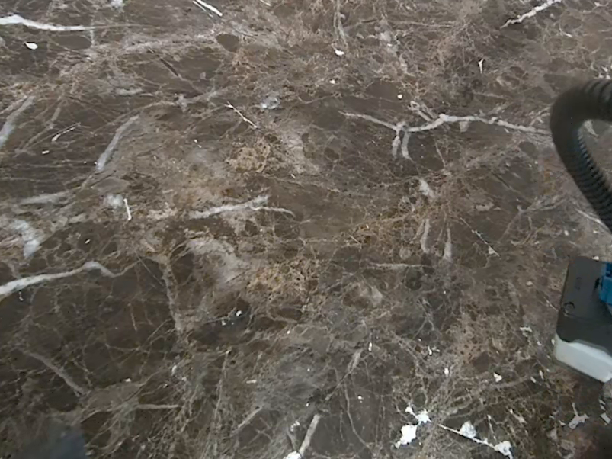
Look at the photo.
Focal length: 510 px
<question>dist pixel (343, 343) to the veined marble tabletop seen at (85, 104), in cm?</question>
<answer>approximately 19.6 centimeters</answer>
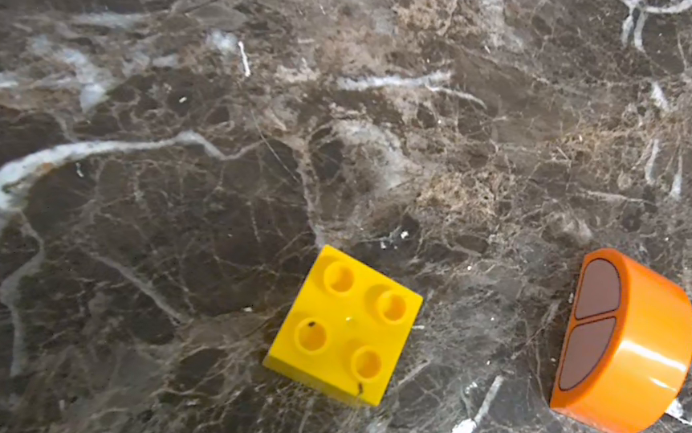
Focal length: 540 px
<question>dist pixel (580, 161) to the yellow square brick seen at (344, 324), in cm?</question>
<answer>approximately 13.8 centimeters</answer>
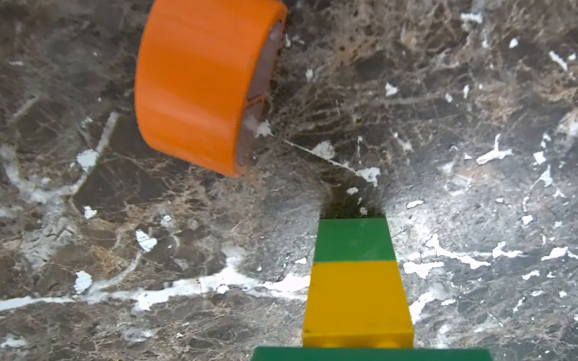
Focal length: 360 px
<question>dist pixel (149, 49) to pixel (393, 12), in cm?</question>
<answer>approximately 8.6 centimeters</answer>
